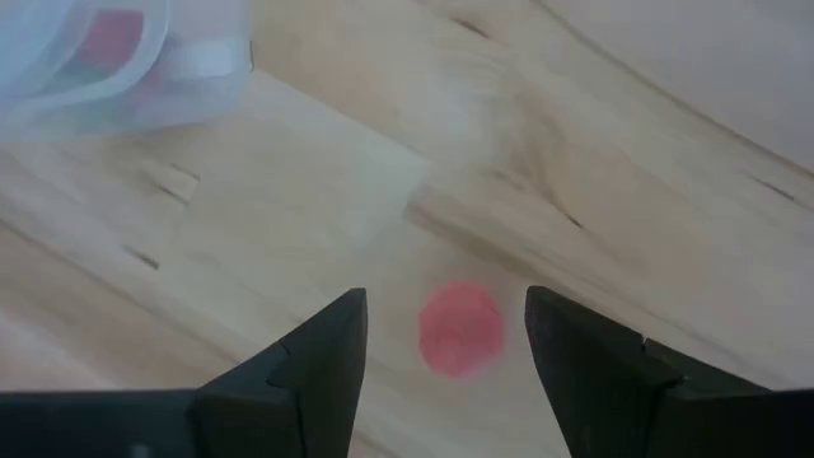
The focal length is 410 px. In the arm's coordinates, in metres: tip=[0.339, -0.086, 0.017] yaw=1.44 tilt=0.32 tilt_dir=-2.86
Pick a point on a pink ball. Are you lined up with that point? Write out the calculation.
Pink ball: pixel (459, 318)
Where the gripper would land: (452, 277)
Offset right in the picture: about 0.003 m
Offset up in the picture: about -0.015 m
Picture right, in the arm's axes = (cos(yaw), sin(yaw)) = (cos(1.44), sin(1.44)) = (0.130, 0.991)
Picture up, in the arm's axes = (-sin(yaw), cos(yaw)) = (-0.991, 0.130)
Move = offset right * picture right + offset up * picture up = 0.003 * (0.130, 0.991) + (-0.015) * (-0.991, 0.130) = (0.015, 0.001) m
New position = tip + move = (0.339, -0.086) + (0.015, 0.001) = (0.354, -0.085) m
Length of the move = sqrt(0.015^2 + 0.001^2) = 0.015 m
Lined up (within 0.02 m)? 0.015 < 0.02, so yes
